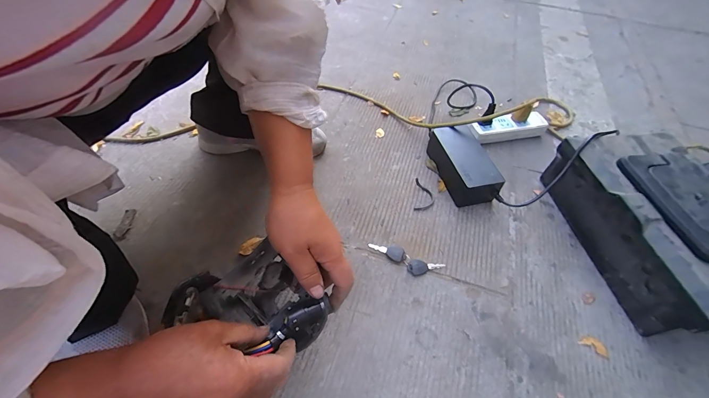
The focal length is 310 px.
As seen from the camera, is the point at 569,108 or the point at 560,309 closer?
the point at 560,309

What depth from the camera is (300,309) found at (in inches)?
12.38

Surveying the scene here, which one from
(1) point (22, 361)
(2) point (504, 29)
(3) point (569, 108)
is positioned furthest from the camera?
(2) point (504, 29)

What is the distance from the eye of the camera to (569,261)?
529 millimetres

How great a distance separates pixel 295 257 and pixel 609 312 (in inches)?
19.81

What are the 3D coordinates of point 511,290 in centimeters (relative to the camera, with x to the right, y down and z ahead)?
(24.4, 14.3, 48.7)

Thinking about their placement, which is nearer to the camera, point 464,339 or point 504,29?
point 464,339

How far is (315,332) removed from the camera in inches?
12.81

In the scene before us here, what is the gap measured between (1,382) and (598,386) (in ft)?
1.928

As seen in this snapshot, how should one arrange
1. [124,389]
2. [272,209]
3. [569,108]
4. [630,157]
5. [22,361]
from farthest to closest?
[569,108]
[630,157]
[272,209]
[124,389]
[22,361]

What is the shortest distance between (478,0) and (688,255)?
3.683ft

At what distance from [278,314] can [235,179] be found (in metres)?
0.331

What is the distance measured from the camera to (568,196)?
582 millimetres

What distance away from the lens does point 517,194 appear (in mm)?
606

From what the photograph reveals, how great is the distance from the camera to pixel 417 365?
415 mm

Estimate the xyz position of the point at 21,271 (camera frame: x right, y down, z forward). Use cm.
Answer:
(-13.7, 3.0, 12.8)

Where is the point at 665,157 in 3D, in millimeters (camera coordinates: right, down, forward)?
(517, -69, 520)

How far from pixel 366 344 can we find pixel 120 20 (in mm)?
412

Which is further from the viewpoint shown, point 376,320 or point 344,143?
point 344,143

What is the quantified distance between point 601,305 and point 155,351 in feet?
1.944

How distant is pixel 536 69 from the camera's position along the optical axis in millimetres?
885

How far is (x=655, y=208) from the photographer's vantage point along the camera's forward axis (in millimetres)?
458

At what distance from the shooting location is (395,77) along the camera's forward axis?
0.824 m
